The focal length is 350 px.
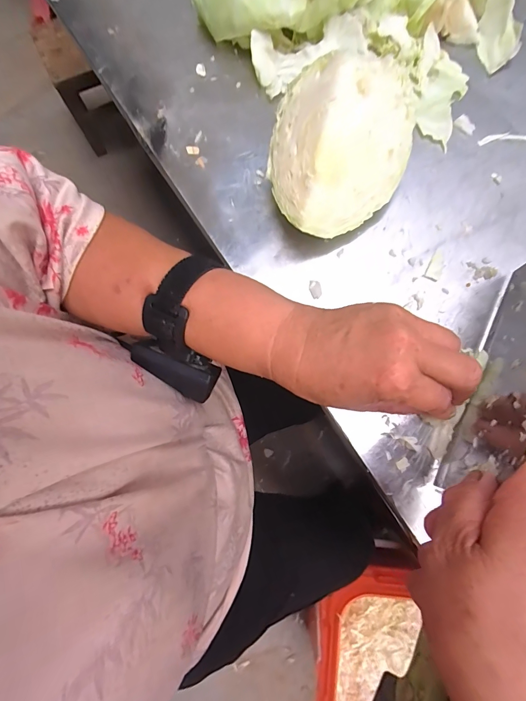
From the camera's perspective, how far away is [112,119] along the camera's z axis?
1.04 meters

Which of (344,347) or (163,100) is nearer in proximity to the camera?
(344,347)

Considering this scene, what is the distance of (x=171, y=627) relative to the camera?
229 mm

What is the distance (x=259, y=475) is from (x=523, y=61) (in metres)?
0.94

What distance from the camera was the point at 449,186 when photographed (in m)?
0.30

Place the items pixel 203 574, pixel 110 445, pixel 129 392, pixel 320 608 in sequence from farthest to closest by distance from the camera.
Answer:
1. pixel 320 608
2. pixel 203 574
3. pixel 129 392
4. pixel 110 445

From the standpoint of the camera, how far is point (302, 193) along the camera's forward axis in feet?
0.82

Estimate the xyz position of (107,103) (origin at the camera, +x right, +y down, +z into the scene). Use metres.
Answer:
(-0.454, -0.721, 1.022)

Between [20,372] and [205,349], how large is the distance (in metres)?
0.11

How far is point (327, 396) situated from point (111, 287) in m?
0.17

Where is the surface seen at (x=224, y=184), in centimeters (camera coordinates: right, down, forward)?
(-3.2, -14.1, 29.5)

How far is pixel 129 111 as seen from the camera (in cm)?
31.2

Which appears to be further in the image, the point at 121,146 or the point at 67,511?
the point at 121,146

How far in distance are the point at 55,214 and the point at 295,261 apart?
17.9 cm

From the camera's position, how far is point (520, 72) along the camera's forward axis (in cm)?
32.6

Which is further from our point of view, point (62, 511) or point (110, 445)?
point (110, 445)

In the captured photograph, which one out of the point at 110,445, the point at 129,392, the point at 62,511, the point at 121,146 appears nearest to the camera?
the point at 62,511

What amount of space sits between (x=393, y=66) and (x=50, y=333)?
0.928 ft

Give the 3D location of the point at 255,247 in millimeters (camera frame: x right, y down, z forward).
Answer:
(-6, -85, 288)

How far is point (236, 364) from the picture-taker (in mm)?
247

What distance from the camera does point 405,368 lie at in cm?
19.1

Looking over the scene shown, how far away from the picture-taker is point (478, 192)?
30.2cm

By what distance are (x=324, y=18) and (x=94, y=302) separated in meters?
0.30
